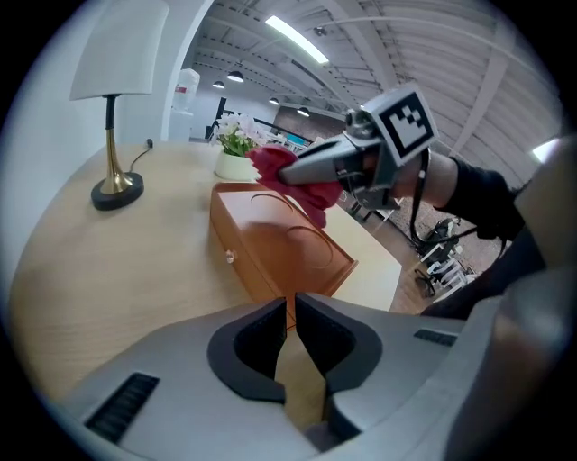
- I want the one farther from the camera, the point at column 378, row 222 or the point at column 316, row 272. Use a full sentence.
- Depth comparison of the point at column 378, row 222 and the point at column 316, row 272: the farther is the point at column 378, row 222.
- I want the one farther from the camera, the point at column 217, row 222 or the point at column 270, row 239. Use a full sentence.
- Depth comparison of the point at column 217, row 222 and the point at column 270, row 239: the farther is the point at column 217, row 222.
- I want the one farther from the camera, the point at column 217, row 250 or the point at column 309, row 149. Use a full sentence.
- Depth comparison of the point at column 217, row 250 and the point at column 309, row 149: the farther is the point at column 217, row 250.
